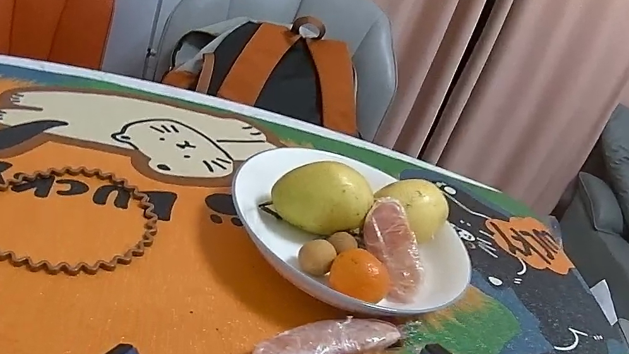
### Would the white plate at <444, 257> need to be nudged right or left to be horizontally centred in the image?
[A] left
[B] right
[A] left

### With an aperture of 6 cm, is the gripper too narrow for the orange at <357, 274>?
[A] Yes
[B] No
[B] No

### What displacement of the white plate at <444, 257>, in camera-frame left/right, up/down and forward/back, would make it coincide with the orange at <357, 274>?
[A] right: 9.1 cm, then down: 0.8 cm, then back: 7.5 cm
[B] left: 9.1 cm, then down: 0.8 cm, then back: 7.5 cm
[B] left: 9.1 cm, then down: 0.8 cm, then back: 7.5 cm

